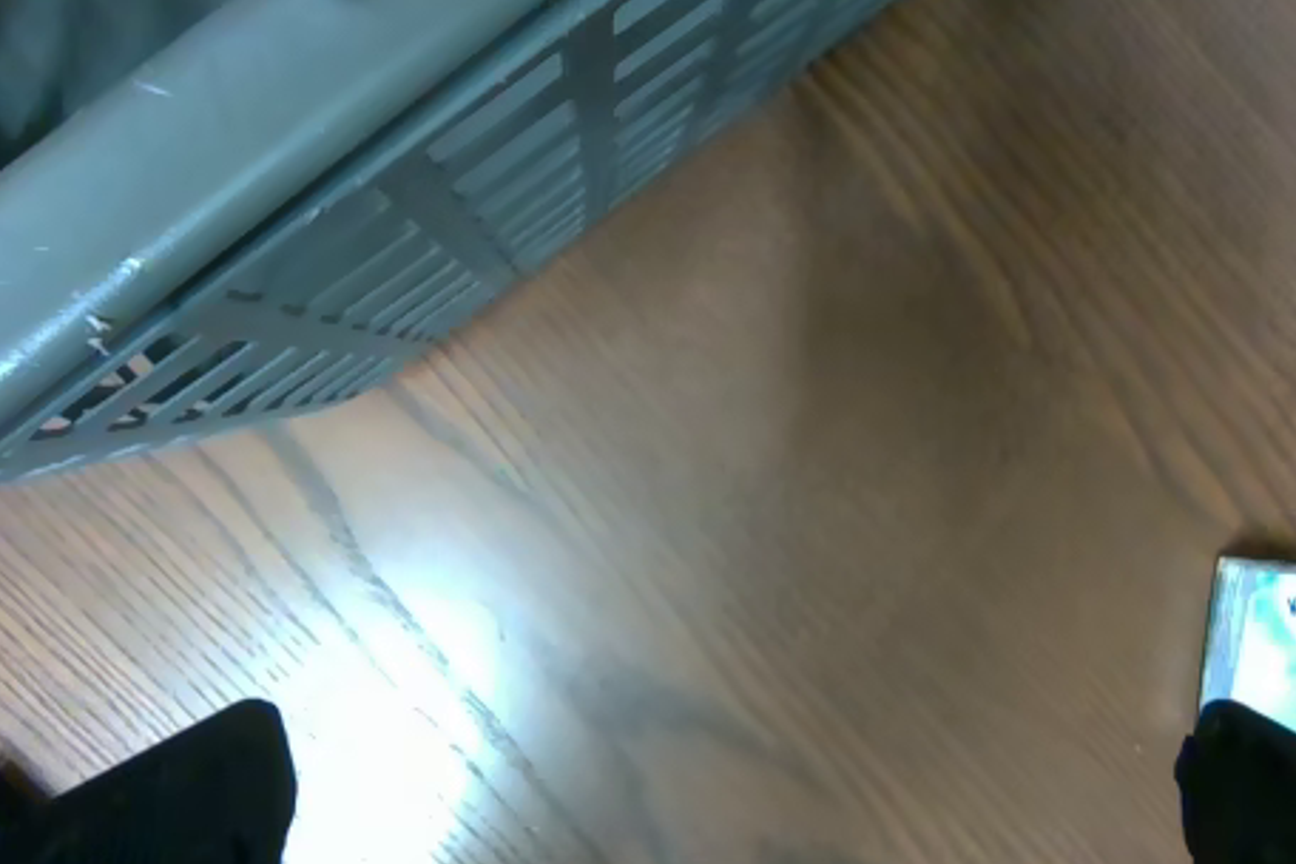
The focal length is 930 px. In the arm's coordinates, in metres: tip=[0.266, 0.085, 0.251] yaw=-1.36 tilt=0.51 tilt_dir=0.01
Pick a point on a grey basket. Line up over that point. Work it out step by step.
Grey basket: pixel (282, 191)
Where the gripper would land: (649, 548)
Gap right in the image ≈ -0.054 m
Gap up in the image ≈ 0.064 m
Image right, in the arm's axes = (cos(yaw), sin(yaw)) = (cos(-1.36), sin(-1.36)) = (0.209, -0.978)
Image up, in the arm's axes = (-sin(yaw), cos(yaw)) = (0.978, 0.209)
Move = gap right × image right + gap up × image up = -0.054 × (0.209, -0.978) + 0.064 × (0.978, 0.209) = (0.051, 0.066) m
New position = tip + move = (0.266, 0.085) + (0.051, 0.066) = (0.317, 0.151) m
Length of the move = √(0.051² + 0.066²) = 0.083 m
Already lined up (within 0.02 m)? 0.083 ≥ 0.02, so no
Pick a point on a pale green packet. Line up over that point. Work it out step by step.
Pale green packet: pixel (1286, 612)
Where the gripper would land: (649, 548)
Gap right in the image ≈ 0.237 m
Gap up in the image ≈ -0.020 m
Image right, in the arm's axes = (cos(yaw), sin(yaw)) = (cos(-1.36), sin(-1.36)) = (0.209, -0.978)
Image up, in the arm's axes = (-sin(yaw), cos(yaw)) = (0.978, 0.209)
Move = gap right × image right + gap up × image up = 0.237 × (0.209, -0.978) + (-0.020) × (0.978, 0.209) = (0.030, -0.236) m
New position = tip + move = (0.266, 0.085) + (0.030, -0.236) = (0.296, -0.151) m
Length of the move = √(0.030² + (-0.236)²) = 0.238 m
Already lined up (within 0.02 m)? 0.238 ≥ 0.02, so no
